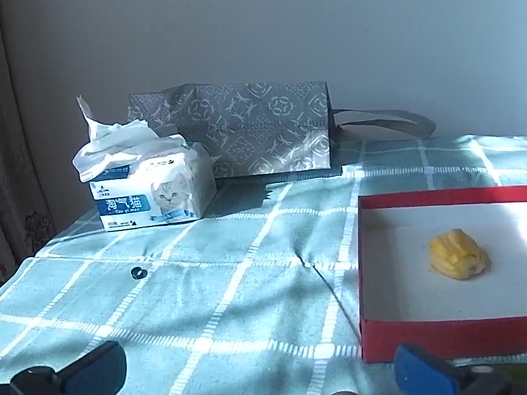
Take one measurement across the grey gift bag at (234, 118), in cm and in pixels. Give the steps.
True size ≈ 12.4 cm
Endpoints: (234, 84), (235, 176)
Apparent size = √((235 − 234)² + (176 − 84)²) = 92 px
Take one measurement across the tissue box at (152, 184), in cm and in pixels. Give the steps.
True size ≈ 7.9 cm
Endpoints: (145, 159), (164, 223)
Apparent size = √((164 − 145)² + (223 − 159)²) = 67 px
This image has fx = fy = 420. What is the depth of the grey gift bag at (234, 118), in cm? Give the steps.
Distance = focal length × true size / apparent size = 420 × 12.4 / 92 = 56.6 cm
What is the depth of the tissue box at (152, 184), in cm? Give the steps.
Distance = focal length × true size / apparent size = 420 × 7.9 / 67 = 49.5 cm
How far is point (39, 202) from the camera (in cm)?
105.6
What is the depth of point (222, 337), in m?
0.291
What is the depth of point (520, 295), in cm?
26.2
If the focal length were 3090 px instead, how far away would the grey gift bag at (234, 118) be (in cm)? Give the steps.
Distance = focal length × true size / apparent size = 3090 × 12.4 / 92 = 416.5 cm
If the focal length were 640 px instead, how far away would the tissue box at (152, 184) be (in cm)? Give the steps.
Distance = focal length × true size / apparent size = 640 × 7.9 / 67 = 75.5 cm
